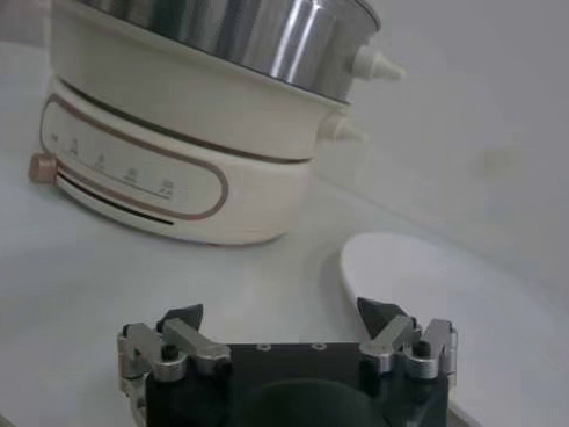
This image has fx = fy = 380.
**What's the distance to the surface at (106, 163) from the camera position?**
The surface at (106, 163) lies at roughly 286 mm from the camera.

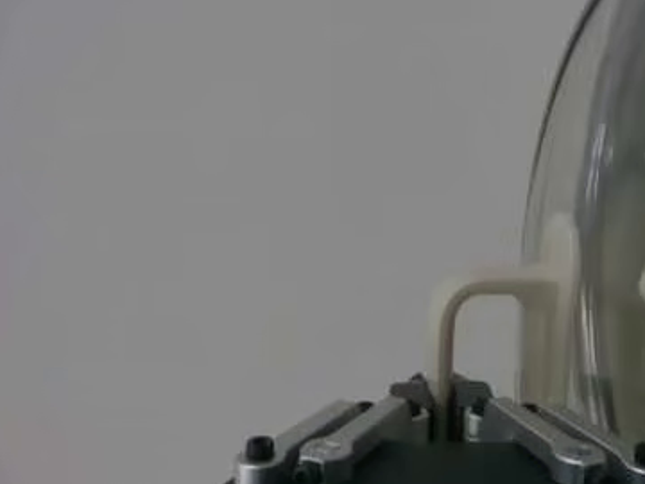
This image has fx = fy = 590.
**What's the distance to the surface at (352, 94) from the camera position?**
The surface at (352, 94) lies at roughly 511 mm from the camera.

